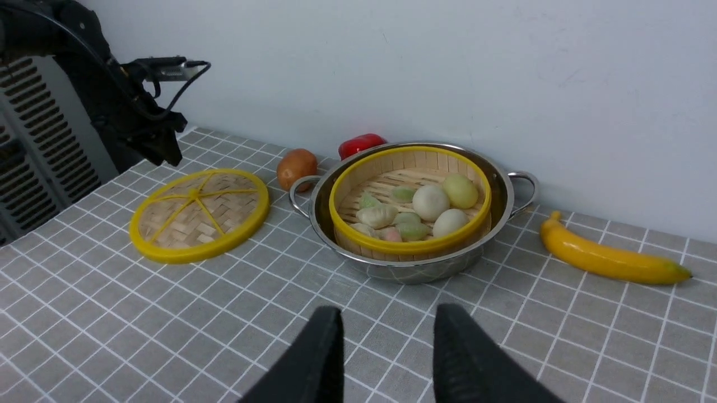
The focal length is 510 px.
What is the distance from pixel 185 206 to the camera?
80.4 centimetres

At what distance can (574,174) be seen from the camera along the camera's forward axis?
2.318 feet

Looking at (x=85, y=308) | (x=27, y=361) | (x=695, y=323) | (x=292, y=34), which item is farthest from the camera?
(x=292, y=34)

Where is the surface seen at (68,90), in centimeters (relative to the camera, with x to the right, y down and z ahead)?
(-62.3, -25.0, 105.8)

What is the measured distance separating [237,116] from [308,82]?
0.738ft

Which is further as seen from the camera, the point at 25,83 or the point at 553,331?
the point at 25,83

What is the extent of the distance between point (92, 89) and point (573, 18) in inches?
22.66

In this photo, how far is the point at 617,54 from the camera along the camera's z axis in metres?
0.576

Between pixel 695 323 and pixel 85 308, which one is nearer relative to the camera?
pixel 695 323

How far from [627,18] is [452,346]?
569 mm

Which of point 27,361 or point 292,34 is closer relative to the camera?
point 27,361

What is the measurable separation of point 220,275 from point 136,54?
60.2cm

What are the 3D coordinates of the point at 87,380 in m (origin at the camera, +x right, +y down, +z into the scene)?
(-0.336, 0.204, 0.610)

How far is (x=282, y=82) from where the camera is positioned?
883mm

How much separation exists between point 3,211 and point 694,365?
1.140 m

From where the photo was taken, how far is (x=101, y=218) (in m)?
0.856

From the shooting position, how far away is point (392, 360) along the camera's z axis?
1.902ft

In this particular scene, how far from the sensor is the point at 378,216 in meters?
0.656

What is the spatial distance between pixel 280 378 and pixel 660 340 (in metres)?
0.588

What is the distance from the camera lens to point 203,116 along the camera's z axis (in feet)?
3.504

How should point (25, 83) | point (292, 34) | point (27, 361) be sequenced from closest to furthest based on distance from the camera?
point (27, 361), point (292, 34), point (25, 83)

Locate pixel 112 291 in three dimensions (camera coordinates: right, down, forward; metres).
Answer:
(-0.363, 0.114, 0.722)

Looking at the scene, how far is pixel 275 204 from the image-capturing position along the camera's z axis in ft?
2.704
